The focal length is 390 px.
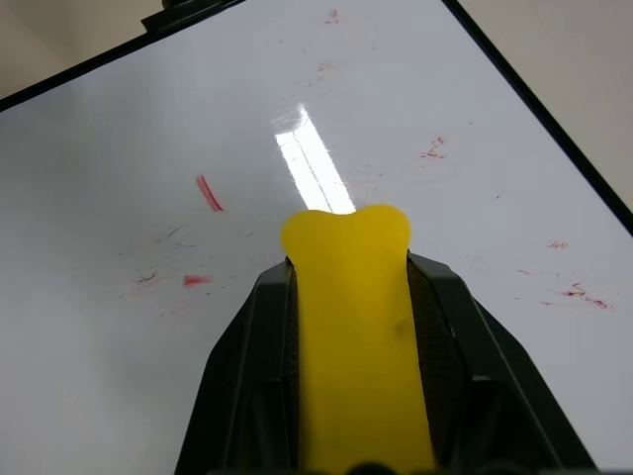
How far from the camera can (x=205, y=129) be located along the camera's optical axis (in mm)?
136

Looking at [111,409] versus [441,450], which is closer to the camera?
[441,450]

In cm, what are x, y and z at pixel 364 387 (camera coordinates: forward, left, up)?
(7.8, -1.1, -3.0)

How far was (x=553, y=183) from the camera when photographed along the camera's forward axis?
4.82 inches

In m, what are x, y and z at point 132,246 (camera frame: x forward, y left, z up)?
(0.126, 0.058, -0.003)

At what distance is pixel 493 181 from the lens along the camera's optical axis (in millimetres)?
125

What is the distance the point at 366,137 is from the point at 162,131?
0.233ft

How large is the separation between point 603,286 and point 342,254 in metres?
0.084

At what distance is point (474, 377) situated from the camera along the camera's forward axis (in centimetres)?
6.0

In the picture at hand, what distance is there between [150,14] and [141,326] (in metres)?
0.116

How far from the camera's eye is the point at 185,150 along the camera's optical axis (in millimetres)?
134

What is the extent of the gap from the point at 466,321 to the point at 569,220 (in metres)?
0.077

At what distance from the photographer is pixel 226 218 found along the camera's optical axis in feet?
0.420

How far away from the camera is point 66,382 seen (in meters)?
0.114

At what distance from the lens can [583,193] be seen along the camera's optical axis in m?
0.121

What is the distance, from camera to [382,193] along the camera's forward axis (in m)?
0.128

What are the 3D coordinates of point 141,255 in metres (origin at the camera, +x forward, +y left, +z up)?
(0.125, 0.055, -0.006)

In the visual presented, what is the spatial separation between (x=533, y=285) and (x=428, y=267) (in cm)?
5.3

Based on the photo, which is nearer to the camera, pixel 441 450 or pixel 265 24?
pixel 441 450

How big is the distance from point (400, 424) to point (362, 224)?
0.145 feet

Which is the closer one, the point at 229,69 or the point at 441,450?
the point at 441,450
